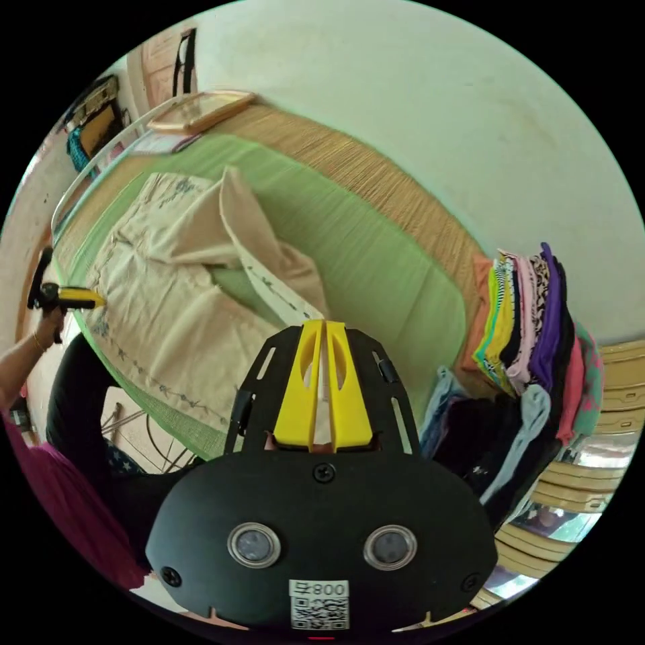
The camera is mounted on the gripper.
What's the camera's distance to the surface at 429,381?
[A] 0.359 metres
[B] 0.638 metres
A
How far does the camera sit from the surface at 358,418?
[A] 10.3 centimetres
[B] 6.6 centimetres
B
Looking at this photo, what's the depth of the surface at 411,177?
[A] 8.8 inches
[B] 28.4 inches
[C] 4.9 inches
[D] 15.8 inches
D
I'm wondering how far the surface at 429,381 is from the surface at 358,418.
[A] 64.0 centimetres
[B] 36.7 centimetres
B
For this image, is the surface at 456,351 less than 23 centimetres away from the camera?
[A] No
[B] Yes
A
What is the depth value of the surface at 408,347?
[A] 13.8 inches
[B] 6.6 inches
A
